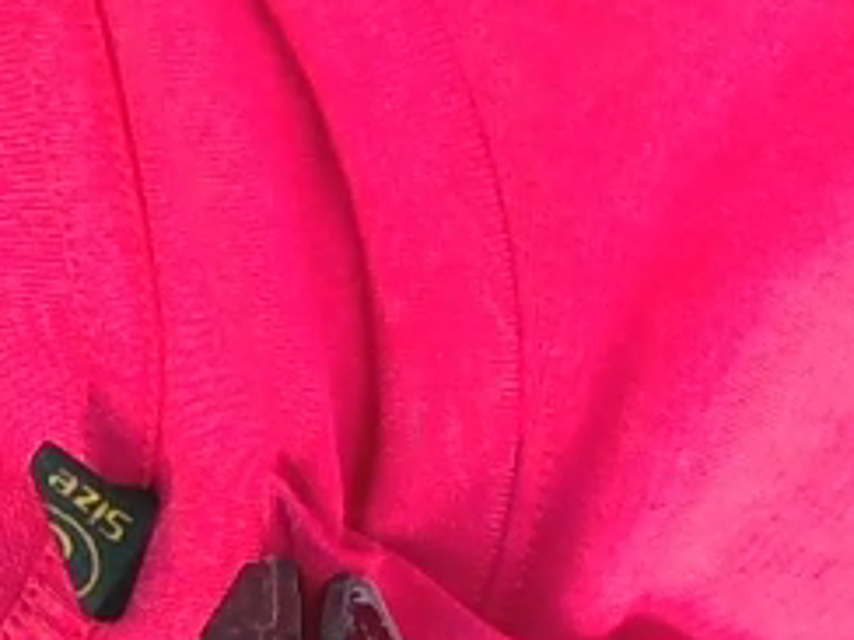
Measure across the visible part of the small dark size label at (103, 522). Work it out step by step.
Real size ≈ 1.2 cm
Endpoints: (59, 539), (154, 504)
Apparent size = √((154 - 59)² + (539 - 504)²) = 101 px
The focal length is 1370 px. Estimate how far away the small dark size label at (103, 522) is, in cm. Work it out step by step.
Depth = focal length · real size / apparent size = 1370 · 1.2 / 101 = 16.3 cm
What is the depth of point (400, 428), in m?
0.160
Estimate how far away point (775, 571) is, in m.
0.164
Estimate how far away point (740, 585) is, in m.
0.164
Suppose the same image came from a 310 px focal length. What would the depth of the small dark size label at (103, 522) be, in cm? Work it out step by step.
Depth = focal length · real size / apparent size = 310 · 1.2 / 101 = 3.7 cm
